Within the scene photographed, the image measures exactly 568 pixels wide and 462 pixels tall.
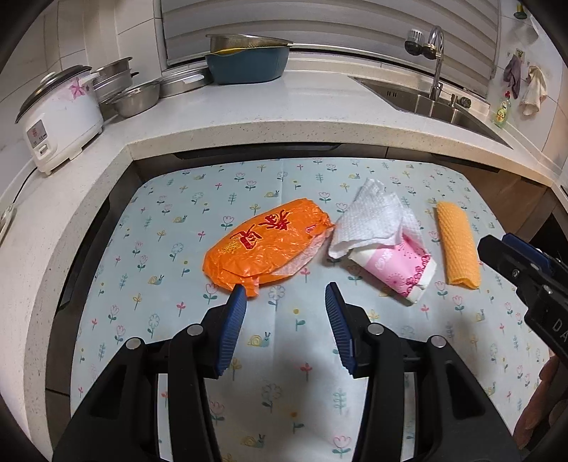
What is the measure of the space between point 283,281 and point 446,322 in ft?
0.611

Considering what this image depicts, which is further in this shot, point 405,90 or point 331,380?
point 405,90

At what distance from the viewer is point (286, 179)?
0.329m

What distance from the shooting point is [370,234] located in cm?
19.4

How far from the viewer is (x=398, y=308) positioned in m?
0.191

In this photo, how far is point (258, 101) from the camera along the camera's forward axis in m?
0.394

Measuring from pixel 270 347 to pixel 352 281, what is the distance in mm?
105

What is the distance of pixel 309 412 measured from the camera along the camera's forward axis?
0.134 m

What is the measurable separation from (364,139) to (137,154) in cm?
42.1

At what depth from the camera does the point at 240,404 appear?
0.455 ft

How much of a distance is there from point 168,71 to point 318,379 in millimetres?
1054

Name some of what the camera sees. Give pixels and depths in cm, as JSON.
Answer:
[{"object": "flower-print table cover", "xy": [149, 270], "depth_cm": 22.7}]

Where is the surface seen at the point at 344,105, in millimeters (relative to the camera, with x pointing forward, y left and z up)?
(384, -122, 257)

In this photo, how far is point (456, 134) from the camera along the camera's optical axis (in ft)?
1.154

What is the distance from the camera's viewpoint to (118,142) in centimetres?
32.4

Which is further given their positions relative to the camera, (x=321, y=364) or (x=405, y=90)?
(x=405, y=90)

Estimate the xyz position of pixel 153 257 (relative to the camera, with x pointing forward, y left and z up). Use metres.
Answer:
(0.241, 0.166, -0.033)

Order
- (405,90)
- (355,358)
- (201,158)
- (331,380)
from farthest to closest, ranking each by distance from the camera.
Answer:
1. (405,90)
2. (201,158)
3. (331,380)
4. (355,358)
